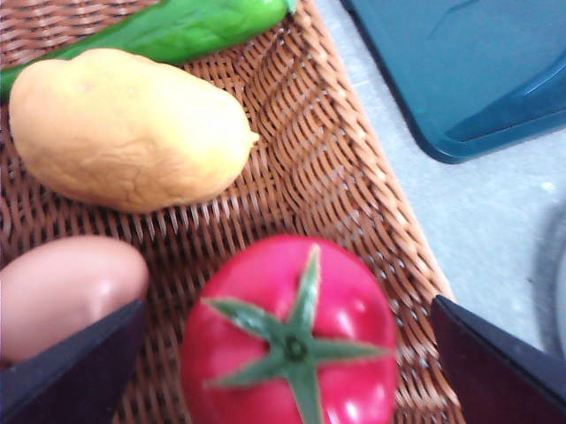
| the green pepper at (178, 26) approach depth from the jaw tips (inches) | 3.9 |
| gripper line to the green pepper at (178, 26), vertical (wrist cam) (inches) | up: 3.4 |
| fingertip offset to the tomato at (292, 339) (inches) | left: 0.0, down: 0.4, back: 0.1 |
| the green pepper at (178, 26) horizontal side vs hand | left |
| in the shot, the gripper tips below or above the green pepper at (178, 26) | below |
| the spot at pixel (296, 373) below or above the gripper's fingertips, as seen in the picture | below |
